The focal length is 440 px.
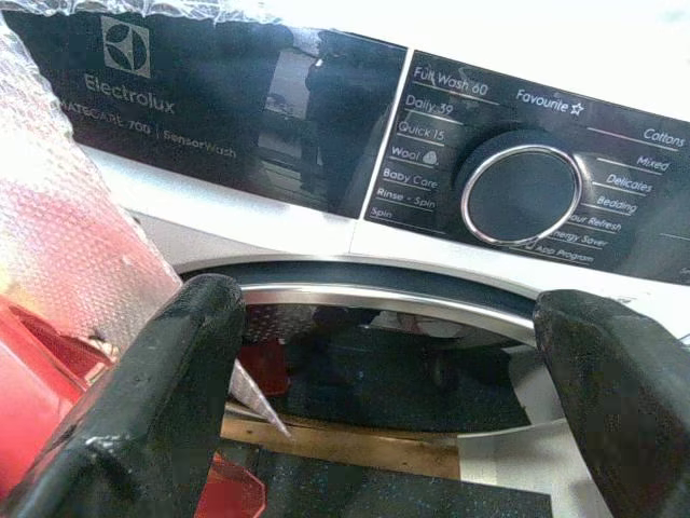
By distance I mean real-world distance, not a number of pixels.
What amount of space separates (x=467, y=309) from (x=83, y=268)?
0.680 ft

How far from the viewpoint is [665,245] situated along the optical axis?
0.710 feet

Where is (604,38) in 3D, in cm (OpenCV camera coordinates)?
(9.3, -8.1, 15.8)

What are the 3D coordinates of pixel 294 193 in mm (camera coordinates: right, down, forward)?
(-27, -33, 215)

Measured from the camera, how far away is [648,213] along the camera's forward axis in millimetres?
204

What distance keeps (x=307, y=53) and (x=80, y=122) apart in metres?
0.12

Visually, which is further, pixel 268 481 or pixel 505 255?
pixel 268 481

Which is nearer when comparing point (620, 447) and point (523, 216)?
point (620, 447)

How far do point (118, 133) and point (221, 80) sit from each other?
0.06 m

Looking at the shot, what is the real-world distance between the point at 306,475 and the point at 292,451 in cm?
4.0

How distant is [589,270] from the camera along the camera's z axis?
23.1 centimetres

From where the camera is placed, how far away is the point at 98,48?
0.18 meters

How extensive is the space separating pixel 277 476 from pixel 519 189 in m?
0.62

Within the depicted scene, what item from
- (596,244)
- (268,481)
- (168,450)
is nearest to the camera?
(168,450)

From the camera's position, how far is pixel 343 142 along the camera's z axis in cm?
19.4

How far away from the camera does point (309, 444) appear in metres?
0.69

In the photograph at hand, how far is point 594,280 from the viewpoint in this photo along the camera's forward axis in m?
0.24

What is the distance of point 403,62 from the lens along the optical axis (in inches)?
6.68

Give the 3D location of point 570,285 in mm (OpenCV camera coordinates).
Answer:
(122, 13, 241)

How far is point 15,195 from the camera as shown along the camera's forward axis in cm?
19.7

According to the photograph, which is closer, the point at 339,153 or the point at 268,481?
the point at 339,153

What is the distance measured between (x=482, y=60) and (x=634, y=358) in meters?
0.14

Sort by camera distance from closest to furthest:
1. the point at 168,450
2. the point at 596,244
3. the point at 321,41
the point at 168,450 < the point at 321,41 < the point at 596,244
